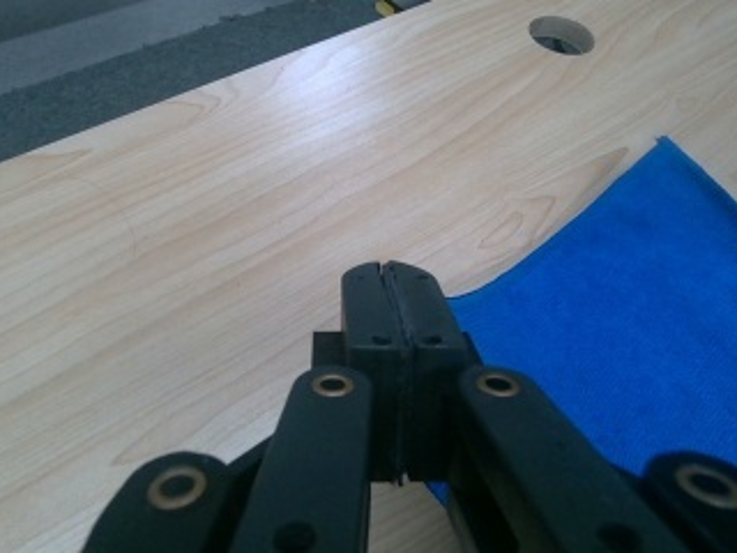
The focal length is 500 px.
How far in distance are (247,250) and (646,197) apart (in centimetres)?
22.4

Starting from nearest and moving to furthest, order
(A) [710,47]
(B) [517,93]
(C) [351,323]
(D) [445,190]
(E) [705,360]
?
1. (C) [351,323]
2. (E) [705,360]
3. (D) [445,190]
4. (B) [517,93]
5. (A) [710,47]

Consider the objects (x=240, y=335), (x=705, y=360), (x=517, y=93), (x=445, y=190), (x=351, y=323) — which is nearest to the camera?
(x=351, y=323)

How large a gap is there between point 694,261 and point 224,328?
9.53 inches

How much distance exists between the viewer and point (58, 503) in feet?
0.576

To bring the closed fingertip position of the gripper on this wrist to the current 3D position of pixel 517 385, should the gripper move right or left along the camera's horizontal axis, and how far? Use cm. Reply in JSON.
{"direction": "right", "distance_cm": 2.0}

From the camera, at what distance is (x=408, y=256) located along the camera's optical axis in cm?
25.6

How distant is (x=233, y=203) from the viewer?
260mm

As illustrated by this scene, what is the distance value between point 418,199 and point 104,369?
0.177m

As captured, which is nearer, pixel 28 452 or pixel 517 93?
pixel 28 452

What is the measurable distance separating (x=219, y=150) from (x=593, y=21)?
31.0cm

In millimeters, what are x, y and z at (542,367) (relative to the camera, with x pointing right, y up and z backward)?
(78, -41, -231)

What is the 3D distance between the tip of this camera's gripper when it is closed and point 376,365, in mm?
31

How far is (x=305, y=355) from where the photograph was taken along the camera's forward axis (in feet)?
0.718

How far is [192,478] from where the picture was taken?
59 millimetres

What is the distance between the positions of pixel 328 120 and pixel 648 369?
0.215 m

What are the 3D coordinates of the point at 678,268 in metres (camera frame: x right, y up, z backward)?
(0.159, 0.004, -0.269)

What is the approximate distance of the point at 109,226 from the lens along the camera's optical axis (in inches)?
9.56

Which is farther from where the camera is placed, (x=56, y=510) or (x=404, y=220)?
(x=404, y=220)

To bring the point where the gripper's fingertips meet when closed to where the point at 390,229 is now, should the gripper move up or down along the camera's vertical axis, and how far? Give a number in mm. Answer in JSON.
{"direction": "up", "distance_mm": 32}

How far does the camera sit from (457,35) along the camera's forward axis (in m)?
0.368

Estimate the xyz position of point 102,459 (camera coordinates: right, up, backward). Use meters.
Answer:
(-0.103, -0.071, -0.185)

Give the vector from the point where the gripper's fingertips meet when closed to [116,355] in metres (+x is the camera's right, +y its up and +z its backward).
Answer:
(-0.110, -0.027, -0.094)

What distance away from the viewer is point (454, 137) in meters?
0.308

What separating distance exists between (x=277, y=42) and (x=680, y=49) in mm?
1119

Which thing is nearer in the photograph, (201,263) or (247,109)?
(201,263)

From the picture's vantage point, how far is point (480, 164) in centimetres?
29.7
